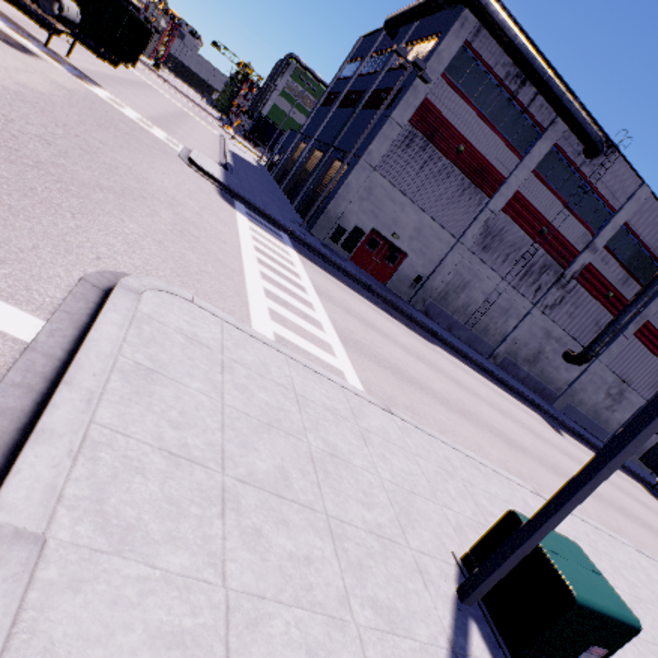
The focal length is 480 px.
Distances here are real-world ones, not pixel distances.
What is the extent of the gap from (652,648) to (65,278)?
1084 centimetres

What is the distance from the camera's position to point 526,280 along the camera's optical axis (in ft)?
106

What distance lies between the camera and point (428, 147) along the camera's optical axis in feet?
90.9

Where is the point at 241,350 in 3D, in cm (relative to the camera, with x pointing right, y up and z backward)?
(-132, -35, -731)

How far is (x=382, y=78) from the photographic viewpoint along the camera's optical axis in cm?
3277

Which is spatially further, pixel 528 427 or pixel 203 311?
pixel 528 427

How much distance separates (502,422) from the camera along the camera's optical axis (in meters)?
18.1

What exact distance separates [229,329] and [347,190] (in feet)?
70.5

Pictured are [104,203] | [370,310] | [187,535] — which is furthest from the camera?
[370,310]

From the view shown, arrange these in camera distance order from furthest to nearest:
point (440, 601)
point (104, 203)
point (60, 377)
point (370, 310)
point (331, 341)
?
point (370, 310) > point (331, 341) > point (104, 203) > point (440, 601) > point (60, 377)

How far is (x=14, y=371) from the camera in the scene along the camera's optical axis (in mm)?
4287

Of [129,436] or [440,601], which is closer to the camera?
[129,436]

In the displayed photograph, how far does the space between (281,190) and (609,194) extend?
25069 mm

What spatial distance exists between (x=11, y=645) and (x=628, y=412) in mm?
46480

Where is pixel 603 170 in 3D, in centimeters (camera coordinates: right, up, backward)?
(1718, 983, -3029)

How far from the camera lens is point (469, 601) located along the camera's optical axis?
5171 mm

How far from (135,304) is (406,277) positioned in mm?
25579

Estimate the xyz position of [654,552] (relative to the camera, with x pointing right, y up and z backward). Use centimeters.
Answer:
(1143, -783, -1597)

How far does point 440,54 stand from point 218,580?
92.5ft

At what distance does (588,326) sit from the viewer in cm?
3509

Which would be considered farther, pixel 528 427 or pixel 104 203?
pixel 528 427

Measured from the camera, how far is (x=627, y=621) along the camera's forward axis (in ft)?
16.4

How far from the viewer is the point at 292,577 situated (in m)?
3.91
